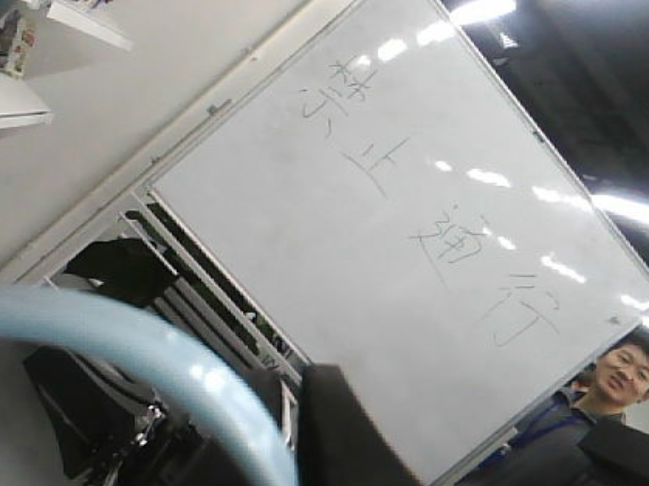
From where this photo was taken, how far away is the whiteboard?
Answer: 1.98 m.
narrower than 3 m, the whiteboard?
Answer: Yes.
